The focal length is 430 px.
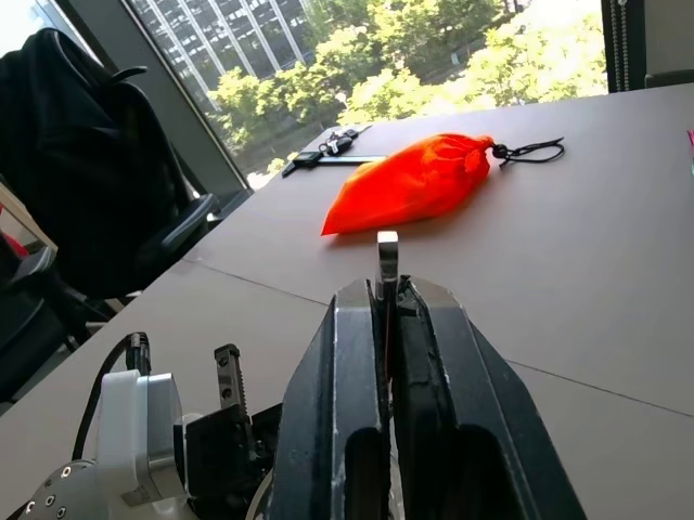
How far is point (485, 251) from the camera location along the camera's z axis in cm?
39.7

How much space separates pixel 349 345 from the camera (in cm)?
6.9

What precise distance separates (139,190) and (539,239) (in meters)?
0.790

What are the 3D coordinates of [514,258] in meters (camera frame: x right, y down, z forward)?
(0.147, -0.008, 0.374)

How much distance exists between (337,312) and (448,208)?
41.1cm

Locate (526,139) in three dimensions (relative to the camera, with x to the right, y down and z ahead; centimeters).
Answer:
(21.4, -15.0, 50.5)

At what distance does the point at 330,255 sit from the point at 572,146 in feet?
0.930

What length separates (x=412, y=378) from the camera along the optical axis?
0.065 meters

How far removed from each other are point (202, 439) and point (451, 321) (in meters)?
0.146

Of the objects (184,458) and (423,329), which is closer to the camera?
(423,329)

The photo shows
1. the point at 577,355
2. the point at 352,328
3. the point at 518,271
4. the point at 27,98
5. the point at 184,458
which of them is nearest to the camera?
the point at 352,328

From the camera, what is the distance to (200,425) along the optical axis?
18.6cm

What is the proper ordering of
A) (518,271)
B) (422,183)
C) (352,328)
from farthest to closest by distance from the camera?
(422,183) > (518,271) > (352,328)

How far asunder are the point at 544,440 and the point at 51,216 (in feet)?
3.350

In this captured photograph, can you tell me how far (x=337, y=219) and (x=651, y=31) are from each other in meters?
0.428

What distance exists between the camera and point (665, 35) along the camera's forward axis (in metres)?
0.499

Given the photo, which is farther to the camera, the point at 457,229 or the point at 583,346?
the point at 457,229

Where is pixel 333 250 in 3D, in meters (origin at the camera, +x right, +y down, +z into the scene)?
(-0.010, -0.019, 0.501)

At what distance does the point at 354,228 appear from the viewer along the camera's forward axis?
1.665 feet

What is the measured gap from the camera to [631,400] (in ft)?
0.816

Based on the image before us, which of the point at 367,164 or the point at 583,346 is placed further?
the point at 367,164

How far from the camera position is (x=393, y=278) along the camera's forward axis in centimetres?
8.4

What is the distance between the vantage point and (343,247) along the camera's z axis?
1.637 ft
